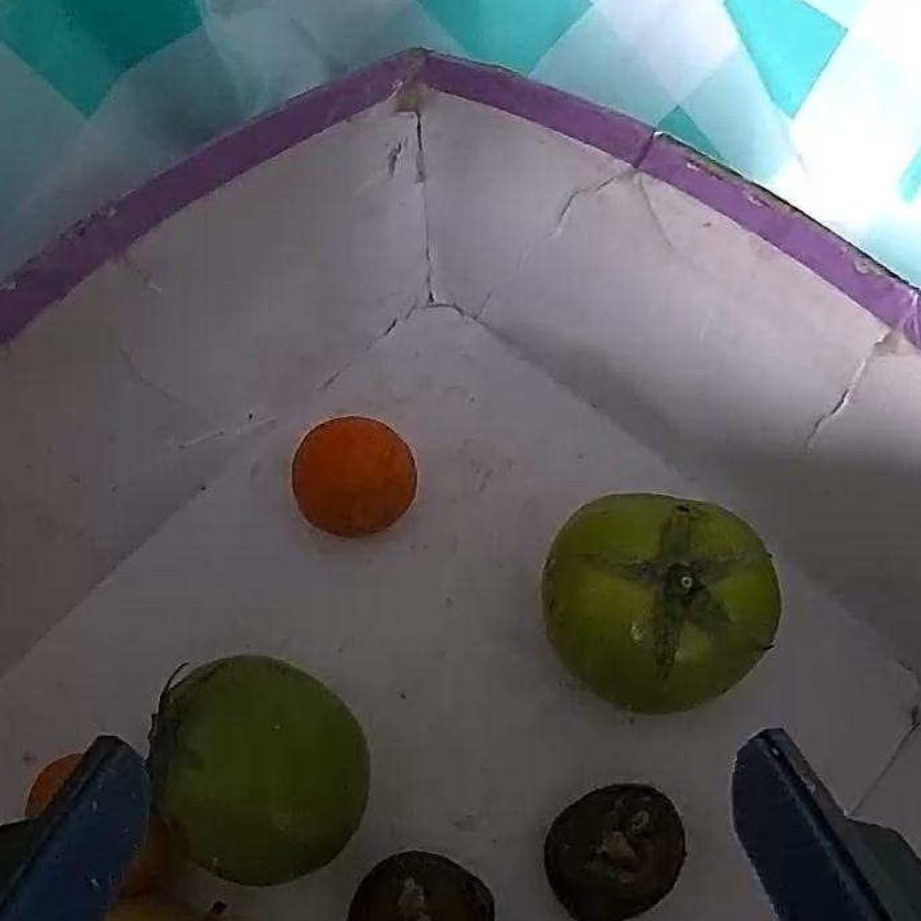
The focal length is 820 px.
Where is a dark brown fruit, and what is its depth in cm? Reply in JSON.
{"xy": [612, 851], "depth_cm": 20.1}
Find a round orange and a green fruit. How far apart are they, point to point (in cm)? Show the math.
Round orange: at (353, 471), depth ≈ 24.3 cm
Green fruit: at (656, 591), depth ≈ 19.9 cm
Difference in the image plane ≈ 8.6 cm
Depth difference = 24.3 - 19.9 = 4.4 cm
Straight-line distance = √(difference in the image plane² + depth difference²) = √(8.6² + 4.4²) = 9.7 cm
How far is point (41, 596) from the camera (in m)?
0.248
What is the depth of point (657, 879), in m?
0.202
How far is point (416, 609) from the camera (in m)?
0.257
